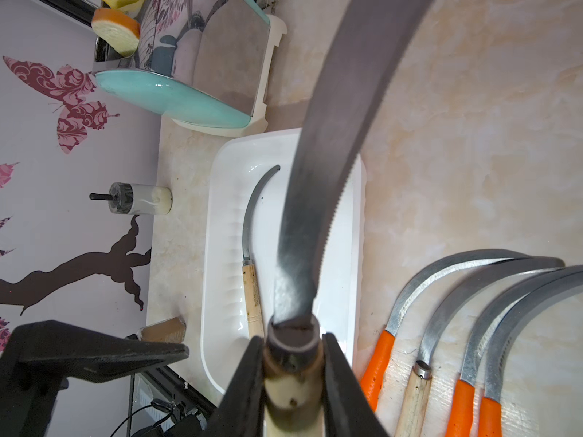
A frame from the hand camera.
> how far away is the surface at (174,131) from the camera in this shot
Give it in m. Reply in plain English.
The camera sees the surface at (174,131) at a depth of 0.606 m.
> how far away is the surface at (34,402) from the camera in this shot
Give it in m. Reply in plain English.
The camera sees the surface at (34,402) at a depth of 0.145 m.
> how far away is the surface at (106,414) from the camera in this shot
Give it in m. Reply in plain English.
The camera sees the surface at (106,414) at a depth of 0.645 m.
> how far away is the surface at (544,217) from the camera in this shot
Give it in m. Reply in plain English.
The camera sees the surface at (544,217) at a depth of 0.227 m.
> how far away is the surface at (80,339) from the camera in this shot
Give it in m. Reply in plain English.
The camera sees the surface at (80,339) at a depth of 0.154 m.
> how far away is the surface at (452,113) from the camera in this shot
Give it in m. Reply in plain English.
The camera sees the surface at (452,113) at a depth of 0.271 m.
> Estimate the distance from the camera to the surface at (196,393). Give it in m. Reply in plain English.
The z-distance from the camera to the surface at (196,393) is 0.525 m.
